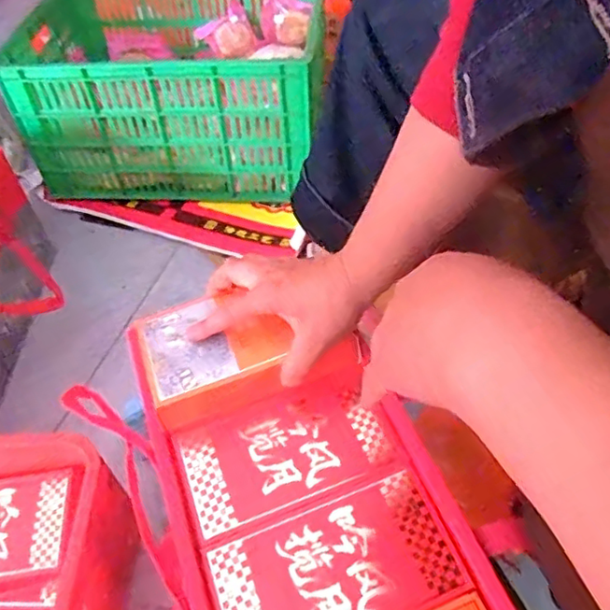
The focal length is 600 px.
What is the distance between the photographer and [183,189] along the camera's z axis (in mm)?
1022

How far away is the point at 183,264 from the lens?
3.100ft

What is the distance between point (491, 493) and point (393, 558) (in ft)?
0.280

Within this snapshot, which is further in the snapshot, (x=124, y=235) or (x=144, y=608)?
(x=124, y=235)

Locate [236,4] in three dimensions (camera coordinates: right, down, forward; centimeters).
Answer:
(-12.7, -55.3, 106.3)

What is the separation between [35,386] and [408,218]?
1.967 feet

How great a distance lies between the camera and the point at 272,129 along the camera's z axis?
916 millimetres

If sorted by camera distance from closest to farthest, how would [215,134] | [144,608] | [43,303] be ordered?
[144,608], [43,303], [215,134]

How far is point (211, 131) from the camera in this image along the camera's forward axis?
0.940 meters

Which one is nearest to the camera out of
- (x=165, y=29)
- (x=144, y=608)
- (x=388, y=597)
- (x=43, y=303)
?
(x=388, y=597)

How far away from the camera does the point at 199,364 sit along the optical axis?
1.586 ft

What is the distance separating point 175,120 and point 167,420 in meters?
0.596

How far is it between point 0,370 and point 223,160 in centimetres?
46.7

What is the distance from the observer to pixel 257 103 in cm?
88.4

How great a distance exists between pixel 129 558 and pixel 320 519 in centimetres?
27.3

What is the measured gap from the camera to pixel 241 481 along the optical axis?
461 mm

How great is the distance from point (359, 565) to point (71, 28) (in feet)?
3.539

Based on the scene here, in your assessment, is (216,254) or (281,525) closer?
(281,525)

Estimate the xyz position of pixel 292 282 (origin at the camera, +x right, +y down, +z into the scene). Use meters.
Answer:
(-0.010, -0.018, 0.456)

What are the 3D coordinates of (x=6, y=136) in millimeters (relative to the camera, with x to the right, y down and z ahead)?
(-570, -321, 1101)

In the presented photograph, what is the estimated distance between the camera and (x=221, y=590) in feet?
1.360

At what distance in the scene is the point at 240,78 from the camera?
0.852 metres

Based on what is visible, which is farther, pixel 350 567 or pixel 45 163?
pixel 45 163
